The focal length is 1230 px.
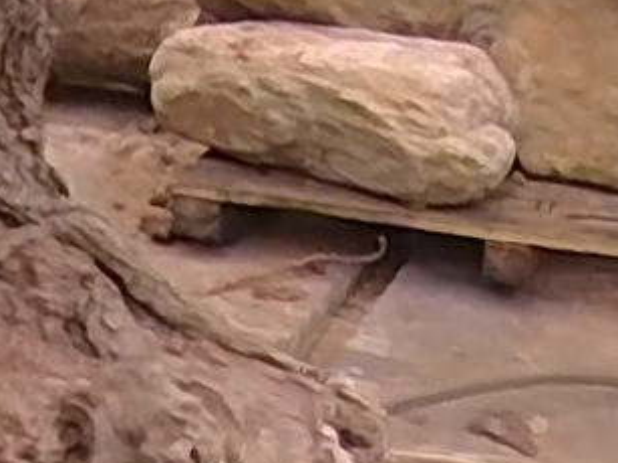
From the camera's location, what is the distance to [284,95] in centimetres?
160.0

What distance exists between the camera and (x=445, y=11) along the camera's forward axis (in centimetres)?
203.4

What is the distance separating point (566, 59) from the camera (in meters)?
1.72

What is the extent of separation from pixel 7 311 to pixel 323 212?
1.07m

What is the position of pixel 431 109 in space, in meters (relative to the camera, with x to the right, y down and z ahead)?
(0.154, -0.152, 1.543)

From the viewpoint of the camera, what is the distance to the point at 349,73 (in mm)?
1566

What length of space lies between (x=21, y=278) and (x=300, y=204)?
106.6 cm

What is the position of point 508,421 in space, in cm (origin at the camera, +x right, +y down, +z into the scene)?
(20.9, 20.0, 128.9)

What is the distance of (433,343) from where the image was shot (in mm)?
1481

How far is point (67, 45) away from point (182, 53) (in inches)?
22.97

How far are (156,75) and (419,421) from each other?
0.75 m

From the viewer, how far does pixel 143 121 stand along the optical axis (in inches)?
90.30

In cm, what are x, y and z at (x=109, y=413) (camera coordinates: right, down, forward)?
(-9.8, 9.0, 59.9)

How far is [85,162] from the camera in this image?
2.13m

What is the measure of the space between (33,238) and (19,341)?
0.05 metres

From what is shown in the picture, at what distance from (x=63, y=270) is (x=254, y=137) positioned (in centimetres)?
106.4

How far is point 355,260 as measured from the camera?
1.64 metres

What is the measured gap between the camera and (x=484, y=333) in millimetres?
1519
